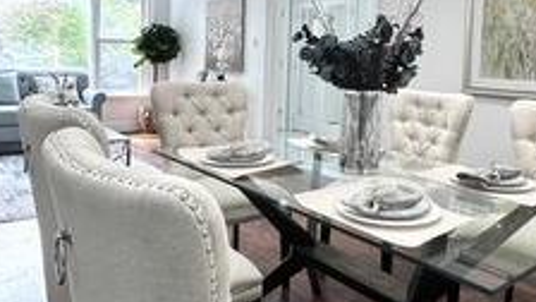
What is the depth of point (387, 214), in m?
1.312
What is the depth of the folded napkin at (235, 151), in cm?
200.0
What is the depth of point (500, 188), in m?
1.740
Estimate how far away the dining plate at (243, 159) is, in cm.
193.5
